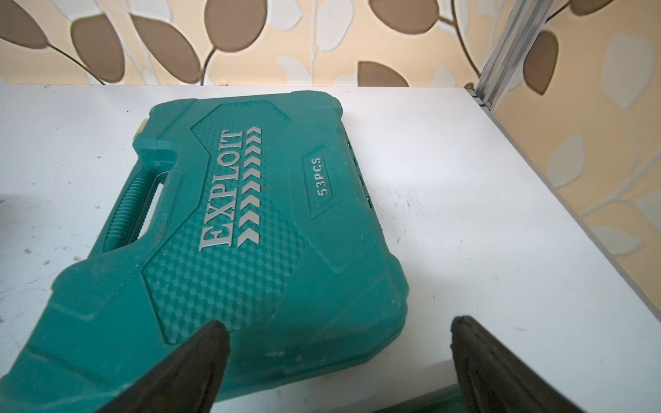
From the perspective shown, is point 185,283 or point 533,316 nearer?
point 185,283

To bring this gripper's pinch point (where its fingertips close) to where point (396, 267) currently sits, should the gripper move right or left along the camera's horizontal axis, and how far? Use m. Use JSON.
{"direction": "right", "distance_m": 0.037}

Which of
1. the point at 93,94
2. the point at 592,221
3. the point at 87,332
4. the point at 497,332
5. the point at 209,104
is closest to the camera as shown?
the point at 87,332

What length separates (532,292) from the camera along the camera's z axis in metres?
0.19

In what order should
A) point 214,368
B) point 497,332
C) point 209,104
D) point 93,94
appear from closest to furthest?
1. point 214,368
2. point 497,332
3. point 209,104
4. point 93,94

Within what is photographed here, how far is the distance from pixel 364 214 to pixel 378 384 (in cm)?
10.2

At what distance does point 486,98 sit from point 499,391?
19.98 inches

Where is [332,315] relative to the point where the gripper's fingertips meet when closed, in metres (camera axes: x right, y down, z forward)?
(-0.002, 0.004, 0.025)

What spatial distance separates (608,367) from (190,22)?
56.1 centimetres

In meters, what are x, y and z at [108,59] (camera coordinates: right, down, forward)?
(-0.349, -0.206, 0.356)

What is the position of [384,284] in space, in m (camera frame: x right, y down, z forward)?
(0.028, 0.043, 0.131)

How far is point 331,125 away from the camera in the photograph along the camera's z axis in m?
0.23

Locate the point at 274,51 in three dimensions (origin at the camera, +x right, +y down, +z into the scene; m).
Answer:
(-0.097, -0.228, 0.373)

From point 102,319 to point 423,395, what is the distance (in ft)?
0.60

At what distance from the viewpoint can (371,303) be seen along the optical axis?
125 millimetres

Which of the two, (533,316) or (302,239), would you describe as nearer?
(302,239)

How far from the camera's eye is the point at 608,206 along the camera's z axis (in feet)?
0.85

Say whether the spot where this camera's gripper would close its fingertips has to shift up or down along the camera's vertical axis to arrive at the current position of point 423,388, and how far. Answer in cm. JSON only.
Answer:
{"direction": "down", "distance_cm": 6.0}

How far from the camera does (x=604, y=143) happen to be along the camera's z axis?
0.872 ft

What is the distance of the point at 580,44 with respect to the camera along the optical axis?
294 mm

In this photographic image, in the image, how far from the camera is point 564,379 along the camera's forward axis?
152 mm

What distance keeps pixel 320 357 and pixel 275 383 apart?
0.02 m

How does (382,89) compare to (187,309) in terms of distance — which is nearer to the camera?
(187,309)

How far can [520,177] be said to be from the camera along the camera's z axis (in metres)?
0.28

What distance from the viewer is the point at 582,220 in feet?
0.92

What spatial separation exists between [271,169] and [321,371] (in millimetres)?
131

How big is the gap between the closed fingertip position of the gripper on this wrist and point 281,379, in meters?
0.04
